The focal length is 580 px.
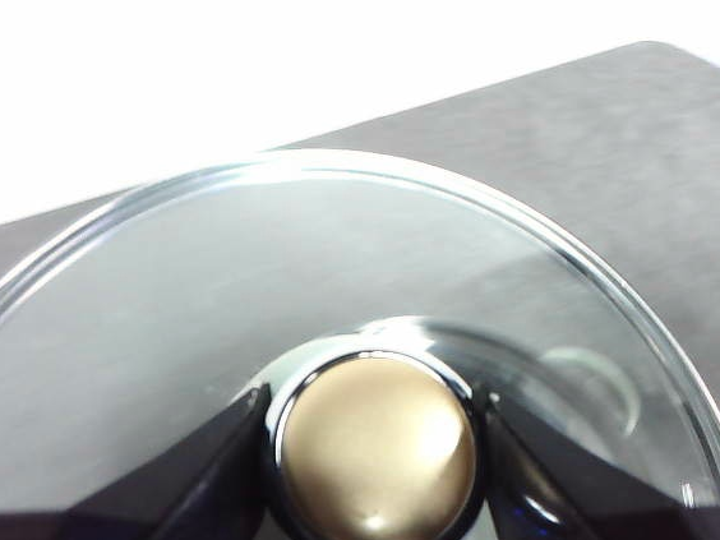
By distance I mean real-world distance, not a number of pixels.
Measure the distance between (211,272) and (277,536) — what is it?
1.518 feet

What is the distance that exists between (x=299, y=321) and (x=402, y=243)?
130 mm

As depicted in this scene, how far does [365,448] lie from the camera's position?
107mm

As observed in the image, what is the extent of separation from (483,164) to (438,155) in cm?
6.0

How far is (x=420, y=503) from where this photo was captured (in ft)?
0.336

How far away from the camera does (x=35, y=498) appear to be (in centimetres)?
43.9

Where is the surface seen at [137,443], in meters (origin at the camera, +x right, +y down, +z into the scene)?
(-0.179, 0.140, 0.470)

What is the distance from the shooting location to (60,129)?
0.624 m

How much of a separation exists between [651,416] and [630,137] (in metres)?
0.707

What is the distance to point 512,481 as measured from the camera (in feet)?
0.329

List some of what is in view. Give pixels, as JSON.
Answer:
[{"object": "glass dome", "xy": [210, 294]}]

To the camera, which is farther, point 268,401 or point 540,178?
point 540,178

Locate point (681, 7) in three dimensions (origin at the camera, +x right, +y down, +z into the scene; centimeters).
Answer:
(54.3, -44.5, 98.3)

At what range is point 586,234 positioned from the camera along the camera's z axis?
649 mm

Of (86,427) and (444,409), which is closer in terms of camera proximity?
(444,409)

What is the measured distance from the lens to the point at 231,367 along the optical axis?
530mm

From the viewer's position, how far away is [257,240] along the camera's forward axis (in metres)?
0.566

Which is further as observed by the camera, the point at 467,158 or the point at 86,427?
the point at 467,158
